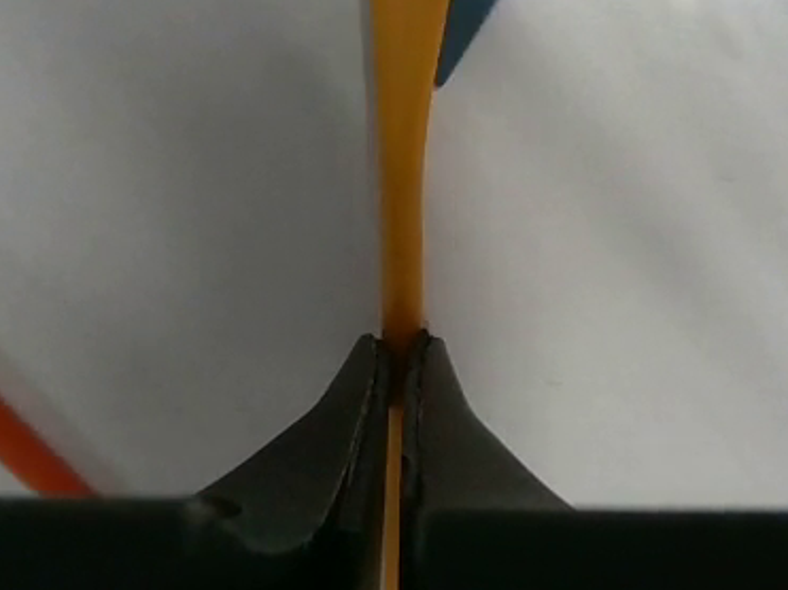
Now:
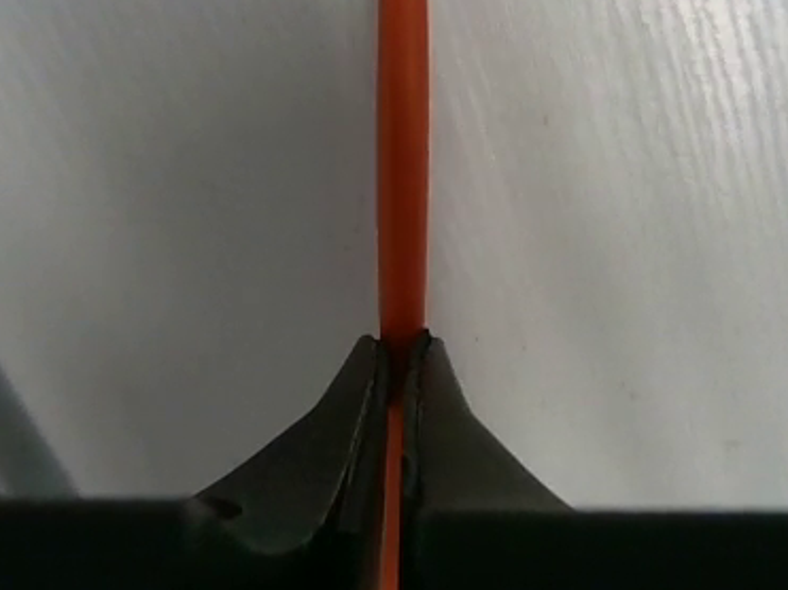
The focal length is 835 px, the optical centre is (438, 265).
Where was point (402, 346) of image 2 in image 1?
on the gripper
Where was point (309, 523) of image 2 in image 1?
on the gripper
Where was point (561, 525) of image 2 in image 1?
on the gripper
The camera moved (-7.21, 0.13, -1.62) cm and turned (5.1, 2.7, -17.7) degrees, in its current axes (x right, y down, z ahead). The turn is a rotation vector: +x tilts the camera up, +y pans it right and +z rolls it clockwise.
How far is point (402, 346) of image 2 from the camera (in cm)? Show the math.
In image 1: it moves with the camera, so can't triangulate
Depth by eye ≈ 14.3 cm
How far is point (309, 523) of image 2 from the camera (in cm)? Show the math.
In image 1: it moves with the camera, so can't triangulate
Depth by eye ≈ 7.0 cm
